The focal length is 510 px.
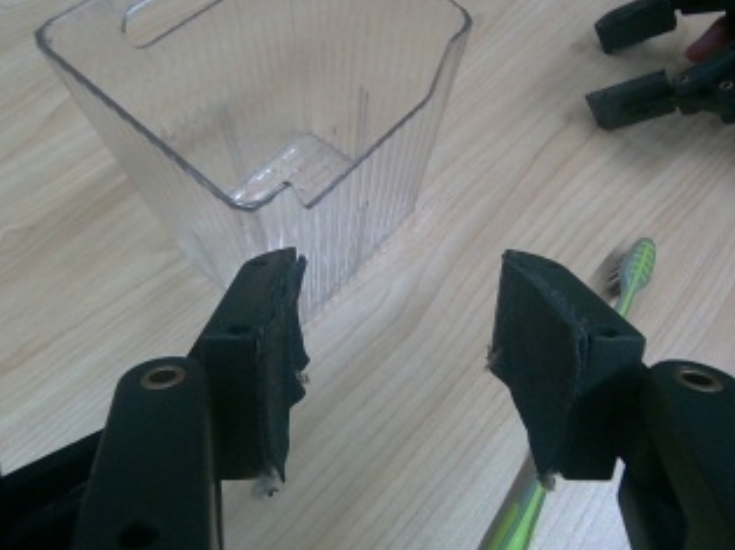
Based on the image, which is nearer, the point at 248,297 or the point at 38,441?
the point at 248,297

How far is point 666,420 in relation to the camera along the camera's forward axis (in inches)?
2.53

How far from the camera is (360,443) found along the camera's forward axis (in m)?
0.207

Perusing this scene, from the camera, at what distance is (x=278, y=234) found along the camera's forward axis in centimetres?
15.1

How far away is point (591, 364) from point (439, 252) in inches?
6.98

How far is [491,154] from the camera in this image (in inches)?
11.14

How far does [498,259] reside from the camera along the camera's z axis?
0.251m

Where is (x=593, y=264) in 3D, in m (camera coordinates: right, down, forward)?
(0.111, -0.005, 0.252)

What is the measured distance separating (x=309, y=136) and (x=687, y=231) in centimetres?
20.5

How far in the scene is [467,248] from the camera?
253 millimetres

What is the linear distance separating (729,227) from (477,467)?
187mm

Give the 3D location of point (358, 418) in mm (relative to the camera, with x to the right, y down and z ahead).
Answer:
(-4, 60, 212)

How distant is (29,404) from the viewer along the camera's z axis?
20.8cm

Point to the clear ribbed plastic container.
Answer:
[267, 124]

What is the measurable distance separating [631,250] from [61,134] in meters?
0.304

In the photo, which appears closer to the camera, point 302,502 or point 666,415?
point 666,415

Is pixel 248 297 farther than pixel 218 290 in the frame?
No

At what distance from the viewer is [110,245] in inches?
9.64
